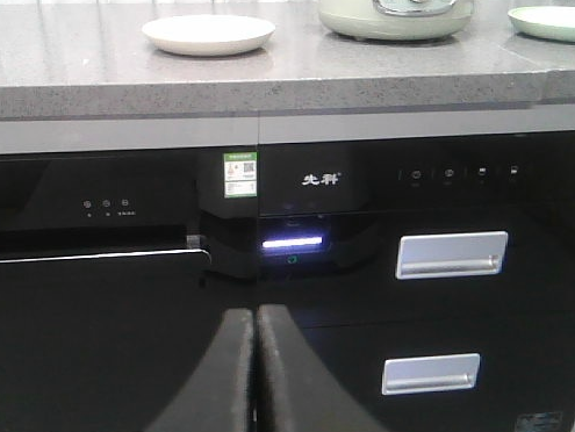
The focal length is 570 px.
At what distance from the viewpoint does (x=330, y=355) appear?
0.95 m

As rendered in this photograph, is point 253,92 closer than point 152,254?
Yes

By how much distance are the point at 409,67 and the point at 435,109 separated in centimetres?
6.3

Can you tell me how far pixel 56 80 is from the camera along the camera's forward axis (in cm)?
68.0

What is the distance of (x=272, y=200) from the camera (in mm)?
793

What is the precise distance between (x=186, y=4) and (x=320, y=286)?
724 millimetres

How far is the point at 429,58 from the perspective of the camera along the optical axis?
80.2 cm

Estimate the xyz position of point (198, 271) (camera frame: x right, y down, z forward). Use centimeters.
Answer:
(-12.7, 7.9, 81.8)

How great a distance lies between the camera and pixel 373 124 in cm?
76.0

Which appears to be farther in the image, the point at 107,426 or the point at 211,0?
the point at 211,0

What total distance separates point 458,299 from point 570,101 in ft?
1.09

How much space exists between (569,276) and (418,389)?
304 mm

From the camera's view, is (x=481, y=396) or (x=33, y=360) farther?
(x=481, y=396)

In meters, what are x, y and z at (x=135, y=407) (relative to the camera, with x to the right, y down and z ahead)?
(-0.245, 0.307, 0.930)

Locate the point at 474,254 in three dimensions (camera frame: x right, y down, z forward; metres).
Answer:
(0.279, 0.058, 0.892)

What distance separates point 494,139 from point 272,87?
0.32 m

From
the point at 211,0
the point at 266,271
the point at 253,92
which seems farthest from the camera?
the point at 211,0

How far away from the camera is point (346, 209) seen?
32.21 inches

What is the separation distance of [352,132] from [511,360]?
52.1 centimetres

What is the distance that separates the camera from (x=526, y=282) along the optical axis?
934 mm

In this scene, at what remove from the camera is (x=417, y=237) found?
86.1 cm

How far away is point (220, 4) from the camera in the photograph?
124.7cm

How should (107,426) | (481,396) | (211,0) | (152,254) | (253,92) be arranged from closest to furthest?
1. (253,92)
2. (152,254)
3. (107,426)
4. (481,396)
5. (211,0)
